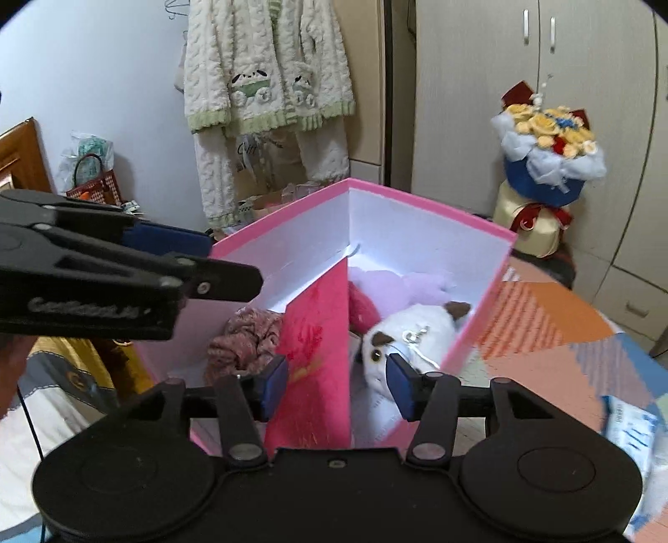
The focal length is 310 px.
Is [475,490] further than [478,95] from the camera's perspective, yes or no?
No

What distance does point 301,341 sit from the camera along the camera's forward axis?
0.815ft

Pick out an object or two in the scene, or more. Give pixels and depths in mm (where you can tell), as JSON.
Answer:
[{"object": "blue-white packet", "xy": [631, 430]}, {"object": "crumpled pinkish cloth", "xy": [246, 338], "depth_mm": 268}, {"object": "card", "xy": [317, 334], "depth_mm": 235}, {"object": "dog", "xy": [413, 330], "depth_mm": 223}]

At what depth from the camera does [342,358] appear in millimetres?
196

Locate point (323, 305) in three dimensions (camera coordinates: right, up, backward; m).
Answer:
(-0.010, -0.011, -0.254)

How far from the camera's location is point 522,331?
30.8cm

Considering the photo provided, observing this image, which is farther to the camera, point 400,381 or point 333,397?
point 333,397

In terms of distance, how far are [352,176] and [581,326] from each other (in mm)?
1054

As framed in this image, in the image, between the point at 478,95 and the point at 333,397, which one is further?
the point at 478,95

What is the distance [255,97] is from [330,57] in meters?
0.293

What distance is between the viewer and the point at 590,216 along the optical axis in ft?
2.092

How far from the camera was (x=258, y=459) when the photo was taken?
0.052 m

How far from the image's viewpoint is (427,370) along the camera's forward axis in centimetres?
20.4

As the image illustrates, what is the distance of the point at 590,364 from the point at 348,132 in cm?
110.4

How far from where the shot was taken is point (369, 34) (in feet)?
2.551

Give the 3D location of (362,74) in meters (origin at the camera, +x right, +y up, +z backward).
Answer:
(0.093, 0.757, -0.893)

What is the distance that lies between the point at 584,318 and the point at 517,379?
0.181m

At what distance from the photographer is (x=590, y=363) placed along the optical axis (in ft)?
0.864
